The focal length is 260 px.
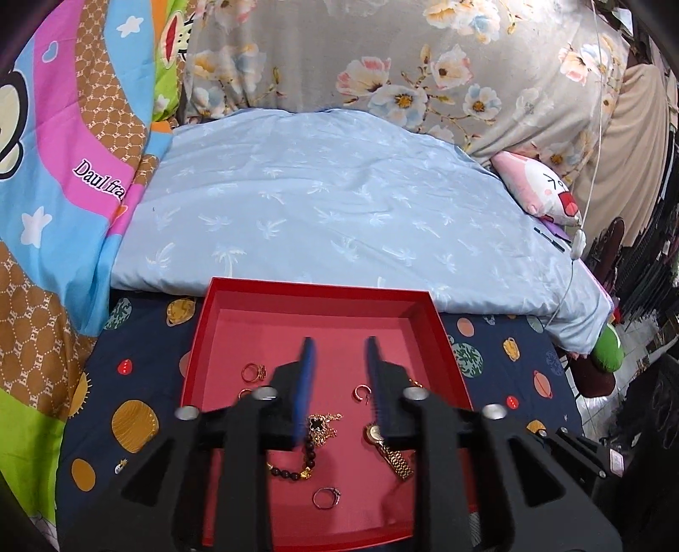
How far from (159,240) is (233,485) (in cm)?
32.8

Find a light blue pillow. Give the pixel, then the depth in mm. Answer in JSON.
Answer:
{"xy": [318, 204], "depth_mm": 410}

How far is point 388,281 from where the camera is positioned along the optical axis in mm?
317

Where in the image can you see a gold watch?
(388, 450)

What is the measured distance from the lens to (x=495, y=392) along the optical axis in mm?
258

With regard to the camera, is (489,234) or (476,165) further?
(476,165)

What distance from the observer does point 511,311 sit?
0.355 metres

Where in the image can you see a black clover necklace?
(321, 425)

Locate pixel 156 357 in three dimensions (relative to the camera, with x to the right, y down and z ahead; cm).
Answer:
(-18.9, 8.4, 21.2)

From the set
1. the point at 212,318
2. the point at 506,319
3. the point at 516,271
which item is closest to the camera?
the point at 212,318

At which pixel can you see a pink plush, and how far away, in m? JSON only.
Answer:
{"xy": [539, 187], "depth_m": 0.712}

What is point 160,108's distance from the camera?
1.595 feet

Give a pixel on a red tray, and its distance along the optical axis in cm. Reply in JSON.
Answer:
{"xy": [408, 306], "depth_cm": 30.6}

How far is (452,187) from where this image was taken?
663mm

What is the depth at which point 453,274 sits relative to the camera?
1.165 feet

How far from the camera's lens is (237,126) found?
0.647 metres

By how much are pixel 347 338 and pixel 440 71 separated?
96.3 centimetres

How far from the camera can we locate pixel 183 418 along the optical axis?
6.1 cm

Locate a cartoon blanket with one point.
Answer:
(64, 170)

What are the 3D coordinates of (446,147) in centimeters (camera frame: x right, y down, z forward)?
(43.4, -52.0, 90.5)

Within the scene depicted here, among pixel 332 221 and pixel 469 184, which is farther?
pixel 469 184

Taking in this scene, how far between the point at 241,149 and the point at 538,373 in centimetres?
73.6

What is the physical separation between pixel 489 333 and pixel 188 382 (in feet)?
1.232
